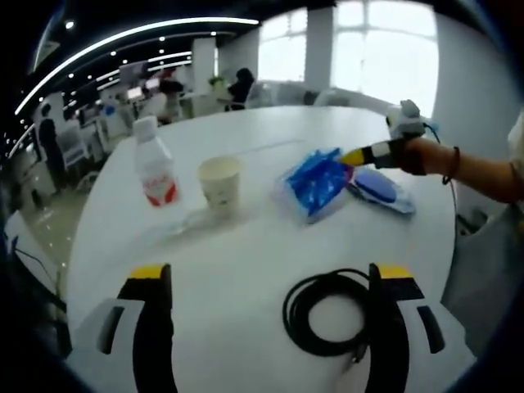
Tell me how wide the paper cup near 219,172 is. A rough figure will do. Best guess: 6cm.
